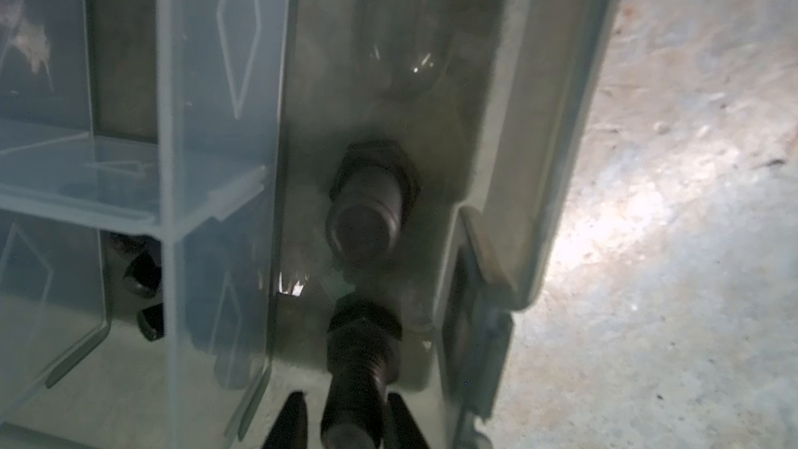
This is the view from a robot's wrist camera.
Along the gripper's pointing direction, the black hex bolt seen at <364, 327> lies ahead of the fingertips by 0.024m.
